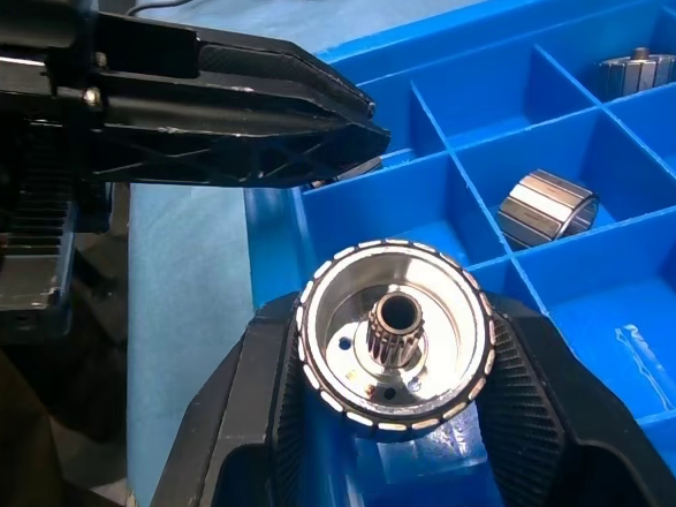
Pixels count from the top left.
**Let me check the distance from the spot at pixel [245, 425] to the spot at pixel [541, 478]. In mm, please.**
approximately 43 millimetres

**How far is the spot at pixel [221, 300] from me, looking through this camera, in mm?**
approximately 213 millimetres

**Could you estimate how far the ribbed metal roller near [430, 324] is from the camera, in mm?**
approximately 84 millimetres

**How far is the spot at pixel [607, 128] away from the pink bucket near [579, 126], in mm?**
can't see any pink bucket

